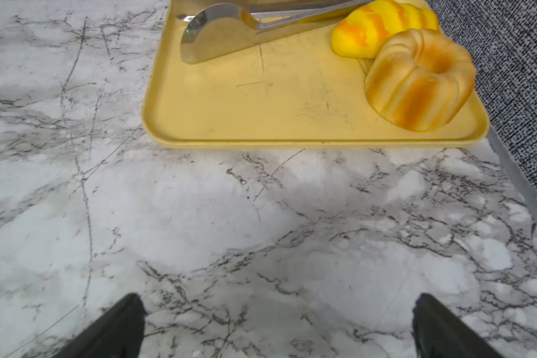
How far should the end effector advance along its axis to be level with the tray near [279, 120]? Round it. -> 18 centimetres
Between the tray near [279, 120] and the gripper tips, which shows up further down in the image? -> the gripper tips
